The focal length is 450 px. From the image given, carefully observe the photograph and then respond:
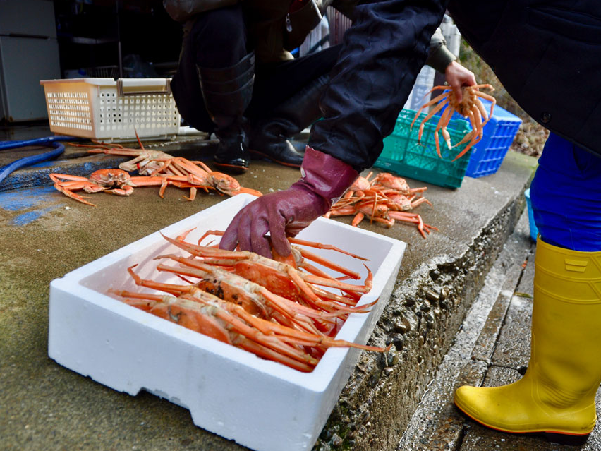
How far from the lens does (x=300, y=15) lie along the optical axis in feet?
10.7

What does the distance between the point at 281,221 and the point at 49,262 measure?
986 mm

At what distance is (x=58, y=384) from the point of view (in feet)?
3.46

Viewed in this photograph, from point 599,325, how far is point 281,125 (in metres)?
2.70

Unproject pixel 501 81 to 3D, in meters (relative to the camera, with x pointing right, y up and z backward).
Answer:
(0.62, 0.44, -1.39)

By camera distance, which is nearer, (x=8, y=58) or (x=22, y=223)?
(x=22, y=223)

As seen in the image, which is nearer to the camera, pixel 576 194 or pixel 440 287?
pixel 576 194

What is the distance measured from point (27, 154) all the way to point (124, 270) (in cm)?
214

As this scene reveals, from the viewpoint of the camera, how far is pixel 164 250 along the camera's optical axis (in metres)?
1.42

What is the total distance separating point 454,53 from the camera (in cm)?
495

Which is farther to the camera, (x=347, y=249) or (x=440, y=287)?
(x=440, y=287)

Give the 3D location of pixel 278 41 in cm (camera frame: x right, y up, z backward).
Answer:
(-17, 142, -348)

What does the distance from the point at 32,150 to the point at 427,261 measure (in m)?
2.67

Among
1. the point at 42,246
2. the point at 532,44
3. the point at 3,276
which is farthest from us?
the point at 42,246

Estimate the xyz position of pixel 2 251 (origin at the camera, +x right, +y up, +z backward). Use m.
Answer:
(-1.12, -0.10, -1.68)

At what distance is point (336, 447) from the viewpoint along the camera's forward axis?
1.16m

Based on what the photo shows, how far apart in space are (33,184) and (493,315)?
9.18ft

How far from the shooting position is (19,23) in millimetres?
4690

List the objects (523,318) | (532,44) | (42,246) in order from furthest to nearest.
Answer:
(523,318)
(42,246)
(532,44)

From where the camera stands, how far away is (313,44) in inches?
226

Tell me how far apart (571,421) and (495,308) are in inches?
51.5

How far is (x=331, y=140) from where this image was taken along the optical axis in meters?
1.19

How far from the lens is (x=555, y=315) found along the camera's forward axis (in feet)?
4.88
